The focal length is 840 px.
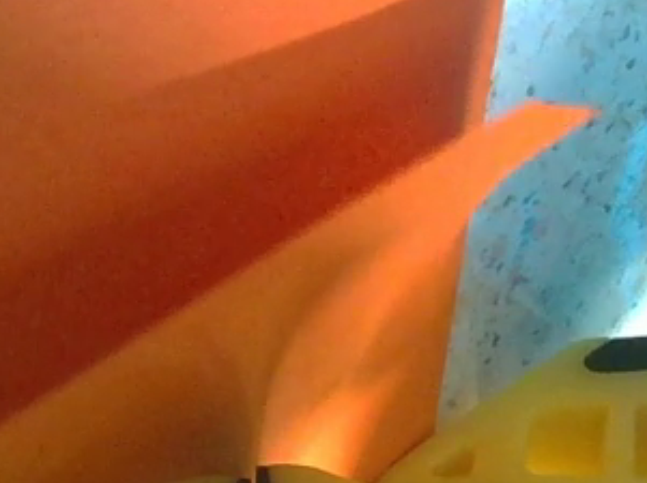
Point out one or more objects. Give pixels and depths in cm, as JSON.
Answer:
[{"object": "paper", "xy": [18, 3], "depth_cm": 5.0}]

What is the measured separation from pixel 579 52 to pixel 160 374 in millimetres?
63

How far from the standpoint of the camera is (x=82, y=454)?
7.3cm

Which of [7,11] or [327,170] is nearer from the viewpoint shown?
[7,11]

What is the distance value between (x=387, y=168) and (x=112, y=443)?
37 millimetres

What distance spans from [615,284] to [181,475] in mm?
88

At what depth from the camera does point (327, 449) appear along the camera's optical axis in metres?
0.102

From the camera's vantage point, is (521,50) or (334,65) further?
(521,50)

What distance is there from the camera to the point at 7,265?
58 millimetres

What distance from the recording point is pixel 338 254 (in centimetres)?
8.5

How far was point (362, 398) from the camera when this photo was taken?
0.335ft

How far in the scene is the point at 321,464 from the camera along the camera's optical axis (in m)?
0.103

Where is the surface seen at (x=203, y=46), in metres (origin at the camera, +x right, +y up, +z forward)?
(-0.009, 0.015, 0.062)

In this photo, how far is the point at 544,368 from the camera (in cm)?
11.9

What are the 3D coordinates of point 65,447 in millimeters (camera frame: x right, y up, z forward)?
(-22, -18, 71)

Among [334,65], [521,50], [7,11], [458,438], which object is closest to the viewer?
[7,11]

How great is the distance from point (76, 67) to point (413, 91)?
0.037m

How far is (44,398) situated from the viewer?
0.219 ft
